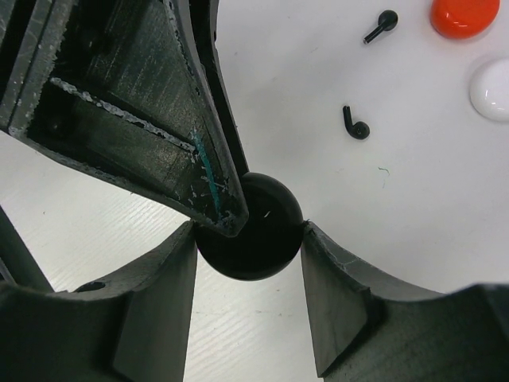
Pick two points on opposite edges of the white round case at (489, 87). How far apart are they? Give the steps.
Physical size ≈ 4.3 cm
Opposite edges: (489, 64), (489, 118)
Size in pixels = 118 - 64 = 54 px
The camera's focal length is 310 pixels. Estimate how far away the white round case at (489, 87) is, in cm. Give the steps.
Distance from the camera = focal length · physical size / size in pixels = 310 · 4.3 / 54 = 24.7 cm
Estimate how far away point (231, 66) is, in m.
0.28
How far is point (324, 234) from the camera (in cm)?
12.5
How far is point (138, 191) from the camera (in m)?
0.11
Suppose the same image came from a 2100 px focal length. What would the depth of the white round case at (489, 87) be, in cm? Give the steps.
Distance from the camera = focal length · physical size / size in pixels = 2100 · 4.3 / 54 = 167.2 cm
